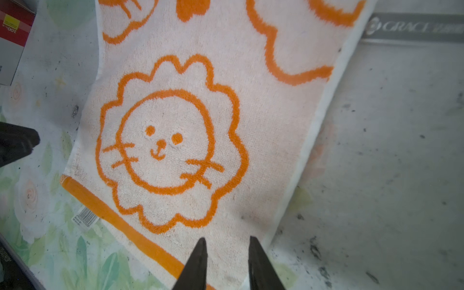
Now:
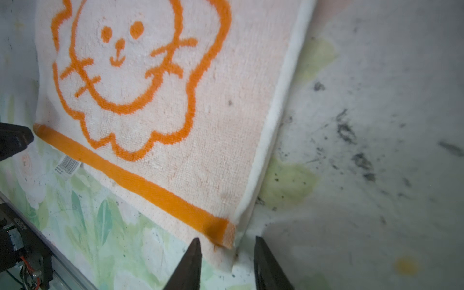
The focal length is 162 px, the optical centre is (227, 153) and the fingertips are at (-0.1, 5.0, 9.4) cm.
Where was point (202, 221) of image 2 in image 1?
out of view
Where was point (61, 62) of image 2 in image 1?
[106, 140]
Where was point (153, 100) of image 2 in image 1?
[183, 194]
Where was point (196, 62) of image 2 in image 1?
[222, 184]
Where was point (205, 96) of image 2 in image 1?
[225, 207]
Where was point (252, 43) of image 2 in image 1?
[261, 188]
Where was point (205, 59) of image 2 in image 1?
[229, 185]
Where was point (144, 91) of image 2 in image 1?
[177, 185]
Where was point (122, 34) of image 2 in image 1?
[164, 137]
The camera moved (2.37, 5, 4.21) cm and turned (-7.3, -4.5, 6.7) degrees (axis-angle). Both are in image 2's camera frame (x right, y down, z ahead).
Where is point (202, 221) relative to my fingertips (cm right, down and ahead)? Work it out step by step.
Same point in image 1: out of view, so can't triangulate
Depth by eye ≈ 10.2 cm
Right of the camera ≈ -1.6 cm
Down from the camera ≈ 3.9 cm
Offset = (right, down, depth) - fingertips = (-1.6, 3.9, 10.2) - (-0.1, 5.0, 9.4) = (-1.5, -1.1, 0.8) cm
Between the fingers? maybe
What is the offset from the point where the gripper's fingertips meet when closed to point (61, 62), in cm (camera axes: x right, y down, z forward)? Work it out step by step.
Same point in image 1: (106, 140)
Lens distortion: small, but non-square pixels can throw off triangulation
Depth by eye ≈ 14.8 cm
Right of the camera ≈ -15.1 cm
Down from the camera ≈ -7.8 cm
Offset = (right, down, depth) - fingertips = (-15.1, -7.8, 14.8) - (-0.1, 5.0, 9.4) = (-15.0, -12.8, 5.4) cm
Between the fingers? no
